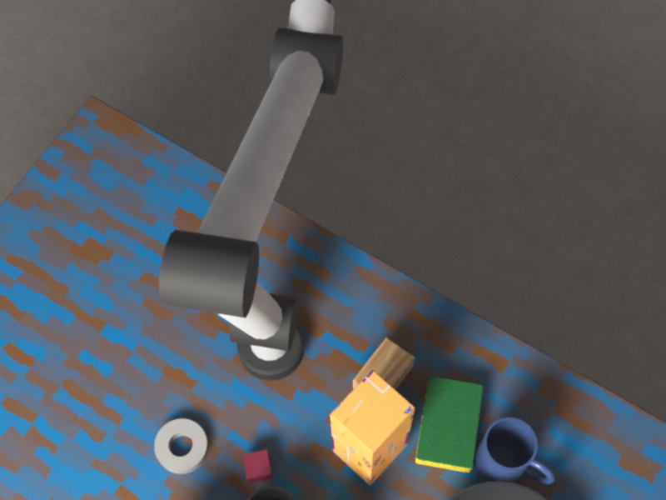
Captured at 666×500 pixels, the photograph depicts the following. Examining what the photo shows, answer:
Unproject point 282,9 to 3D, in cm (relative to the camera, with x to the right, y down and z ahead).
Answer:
(-13.6, -64.7, 277.4)

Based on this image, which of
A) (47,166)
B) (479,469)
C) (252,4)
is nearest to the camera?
(479,469)

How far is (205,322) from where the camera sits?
4.730 feet

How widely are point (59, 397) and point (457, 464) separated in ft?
1.785

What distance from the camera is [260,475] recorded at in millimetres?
1325

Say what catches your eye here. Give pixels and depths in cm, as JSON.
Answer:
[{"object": "mug", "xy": [510, 452], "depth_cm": 135.9}, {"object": "sponge", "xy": [449, 424], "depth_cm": 134.7}]

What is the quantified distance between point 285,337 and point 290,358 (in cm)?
11.3

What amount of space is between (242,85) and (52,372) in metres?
1.408

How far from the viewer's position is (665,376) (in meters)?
2.357

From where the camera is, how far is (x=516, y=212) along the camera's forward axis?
2.525 meters

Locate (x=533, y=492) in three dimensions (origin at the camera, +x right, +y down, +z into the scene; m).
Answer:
(0.250, 0.302, 1.287)

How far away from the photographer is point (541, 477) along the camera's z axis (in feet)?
4.308

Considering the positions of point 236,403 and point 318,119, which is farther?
point 318,119

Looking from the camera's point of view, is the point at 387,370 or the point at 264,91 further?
the point at 264,91

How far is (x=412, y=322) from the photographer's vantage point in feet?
4.711

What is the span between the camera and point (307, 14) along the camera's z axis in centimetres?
119.3

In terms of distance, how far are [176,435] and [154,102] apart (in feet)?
4.808

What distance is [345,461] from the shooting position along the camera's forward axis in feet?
4.440
